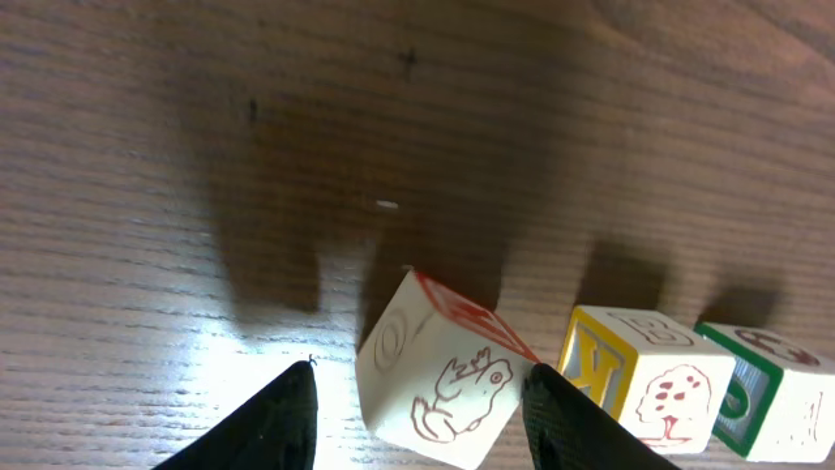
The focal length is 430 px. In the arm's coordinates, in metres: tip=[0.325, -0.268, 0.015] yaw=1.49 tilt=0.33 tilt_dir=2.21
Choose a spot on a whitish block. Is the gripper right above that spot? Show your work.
Whitish block: pixel (775, 423)
Going straight down, the gripper lands at: (416, 385)
Offset right in the picture ≈ 0.101 m
Offset up in the picture ≈ -0.022 m
Picture right, in the arm's axes = (cos(yaw), sin(yaw)) = (cos(1.49), sin(1.49)) = (0.081, 0.997)
Picture up, in the arm's axes = (-sin(yaw), cos(yaw)) = (-0.997, 0.081)
Move = offset right × picture right + offset up × picture up = 0.101 × (0.081, 0.997) + (-0.022) × (-0.997, 0.081) = (0.030, 0.099) m
New position = tip + move = (0.325, -0.268) + (0.030, 0.099) = (0.355, -0.169) m
Length of the move = √(0.030² + 0.099²) = 0.103 m
Lined up (within 0.02 m)? 0.103 ≥ 0.02, so no
